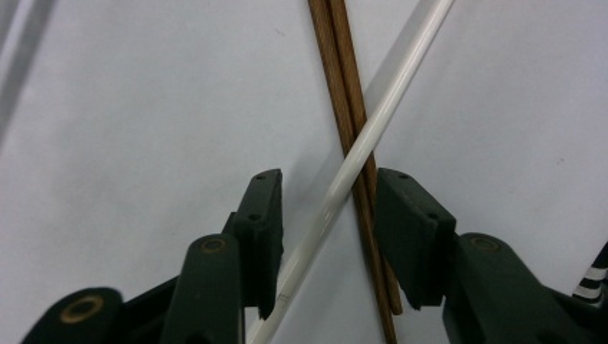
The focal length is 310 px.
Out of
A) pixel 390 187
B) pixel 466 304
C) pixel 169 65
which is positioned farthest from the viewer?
pixel 169 65

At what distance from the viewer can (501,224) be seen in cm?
12.6

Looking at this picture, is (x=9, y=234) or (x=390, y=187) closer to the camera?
(x=390, y=187)

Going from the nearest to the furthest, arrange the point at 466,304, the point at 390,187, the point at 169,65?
the point at 466,304 < the point at 390,187 < the point at 169,65

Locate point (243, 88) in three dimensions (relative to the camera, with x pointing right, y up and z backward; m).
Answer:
(-0.024, 0.033, -0.120)

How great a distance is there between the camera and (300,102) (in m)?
0.12

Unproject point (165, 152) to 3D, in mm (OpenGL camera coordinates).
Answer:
(-55, 8, -123)

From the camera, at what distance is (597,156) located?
0.404 ft

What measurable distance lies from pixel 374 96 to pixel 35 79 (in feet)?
0.43

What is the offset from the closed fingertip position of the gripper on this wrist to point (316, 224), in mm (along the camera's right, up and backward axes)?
(-5, -14, -13)

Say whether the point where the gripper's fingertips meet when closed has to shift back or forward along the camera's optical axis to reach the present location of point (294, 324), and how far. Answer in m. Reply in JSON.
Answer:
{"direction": "forward", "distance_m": 0.018}

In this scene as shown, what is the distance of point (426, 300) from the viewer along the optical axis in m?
0.08

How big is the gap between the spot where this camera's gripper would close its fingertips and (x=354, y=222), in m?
0.02

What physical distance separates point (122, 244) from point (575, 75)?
0.19 meters

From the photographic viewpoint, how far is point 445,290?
7.3 cm

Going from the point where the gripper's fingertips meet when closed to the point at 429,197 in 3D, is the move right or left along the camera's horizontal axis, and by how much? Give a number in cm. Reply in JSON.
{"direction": "right", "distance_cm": 2.3}

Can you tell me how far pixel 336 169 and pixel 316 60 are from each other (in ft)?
0.14

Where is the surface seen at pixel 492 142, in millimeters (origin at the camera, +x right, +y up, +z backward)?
(75, 12, -123)

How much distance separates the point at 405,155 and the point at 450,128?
2.1cm

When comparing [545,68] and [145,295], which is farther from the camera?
[545,68]

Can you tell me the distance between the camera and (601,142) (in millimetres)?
122

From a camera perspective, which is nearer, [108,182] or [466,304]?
[466,304]

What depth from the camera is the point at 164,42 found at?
118mm

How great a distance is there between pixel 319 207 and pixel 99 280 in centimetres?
9.7

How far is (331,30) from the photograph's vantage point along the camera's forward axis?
0.12 m

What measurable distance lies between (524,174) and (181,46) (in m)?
0.14

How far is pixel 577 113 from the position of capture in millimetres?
121
